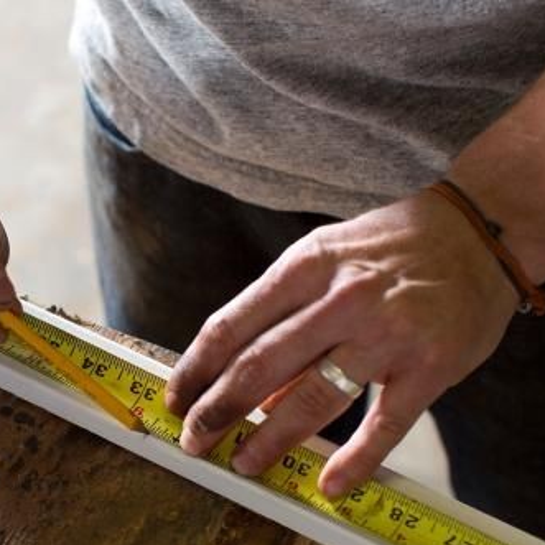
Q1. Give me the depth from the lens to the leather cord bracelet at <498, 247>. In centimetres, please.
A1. About 71.5 centimetres

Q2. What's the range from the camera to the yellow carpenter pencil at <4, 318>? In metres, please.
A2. About 0.719 metres

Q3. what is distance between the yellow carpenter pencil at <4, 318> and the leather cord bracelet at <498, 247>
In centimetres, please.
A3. About 21.6 centimetres

